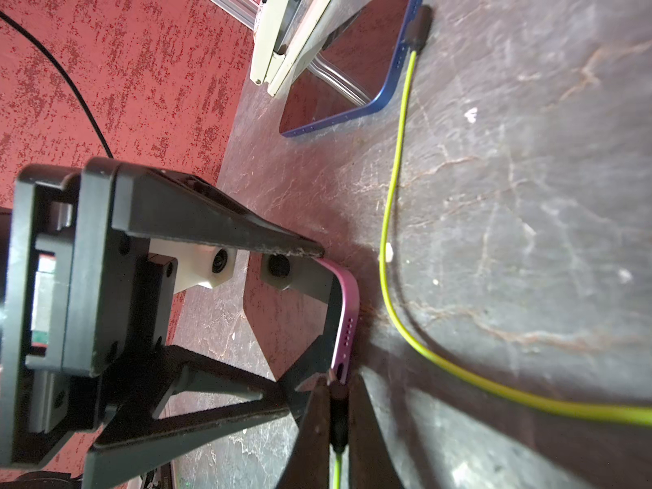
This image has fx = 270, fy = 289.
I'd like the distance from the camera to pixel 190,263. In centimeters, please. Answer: Approximately 18.3 cm.
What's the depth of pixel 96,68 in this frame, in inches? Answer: 19.5 in, roughly.
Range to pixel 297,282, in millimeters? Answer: Looks like 153 mm.
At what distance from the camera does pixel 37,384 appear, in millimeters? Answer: Depth: 102 mm.
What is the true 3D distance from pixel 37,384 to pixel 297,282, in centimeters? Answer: Roughly 10.5 cm in a straight line.
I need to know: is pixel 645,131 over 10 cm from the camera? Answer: No.
